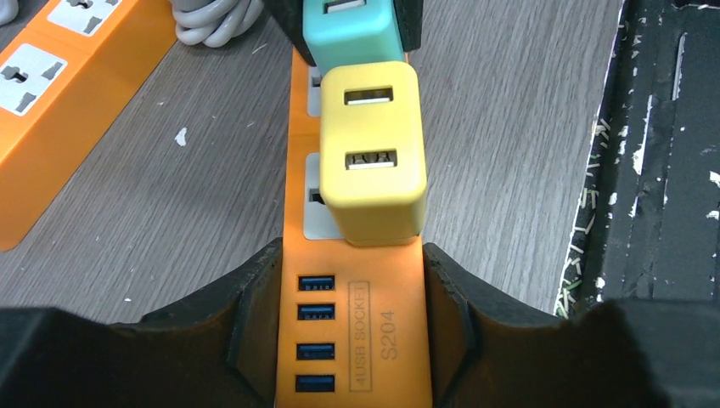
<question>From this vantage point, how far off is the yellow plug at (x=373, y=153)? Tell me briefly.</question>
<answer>Close to 90 mm.</answer>
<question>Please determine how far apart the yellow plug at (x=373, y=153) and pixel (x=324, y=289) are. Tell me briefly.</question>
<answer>Somewhere around 52 mm.</answer>
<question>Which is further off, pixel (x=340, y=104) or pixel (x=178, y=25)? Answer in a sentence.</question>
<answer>I think pixel (x=178, y=25).</answer>
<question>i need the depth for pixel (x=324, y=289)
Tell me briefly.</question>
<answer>Close to 120 mm.</answer>
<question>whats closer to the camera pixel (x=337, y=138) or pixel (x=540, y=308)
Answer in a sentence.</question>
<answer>That would be pixel (x=337, y=138).</answer>
